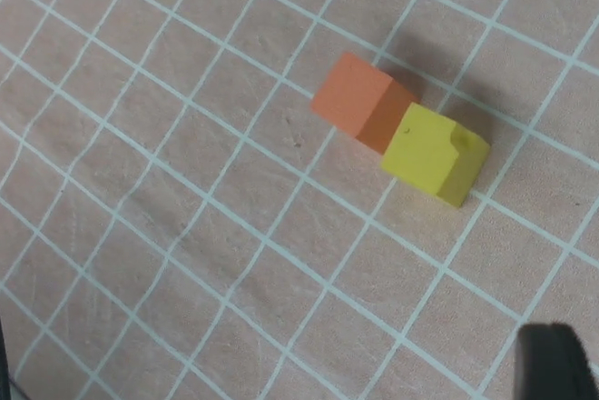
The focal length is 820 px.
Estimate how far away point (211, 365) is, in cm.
44.8
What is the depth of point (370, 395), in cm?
40.7
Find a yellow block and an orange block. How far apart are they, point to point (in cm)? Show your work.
Yellow block: pixel (434, 156), depth: about 38.4 cm
Orange block: pixel (361, 100), depth: about 40.6 cm
Offset in the image plane: about 4.5 cm
Depth offset = 40.6 - 38.4 = 2.2 cm
Distance = sqrt(offset in the image plane^2 + depth offset^2) = sqrt(4.5^2 + 2.2^2) = 5.0 cm
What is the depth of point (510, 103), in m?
0.41
